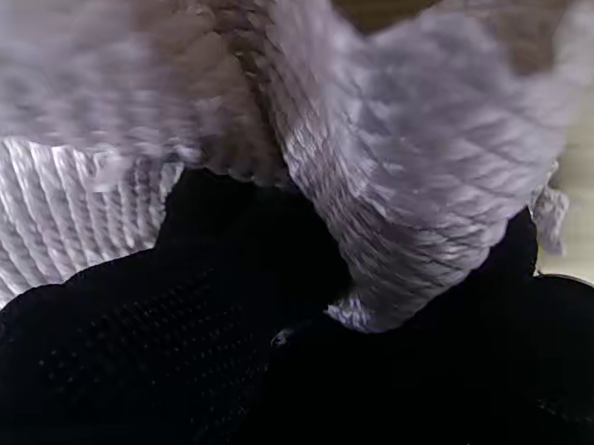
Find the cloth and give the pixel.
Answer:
[46,103]

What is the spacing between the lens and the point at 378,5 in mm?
83

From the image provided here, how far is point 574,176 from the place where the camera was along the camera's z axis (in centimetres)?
11.4

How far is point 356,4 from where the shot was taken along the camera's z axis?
0.083m

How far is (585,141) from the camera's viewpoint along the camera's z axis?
106 millimetres
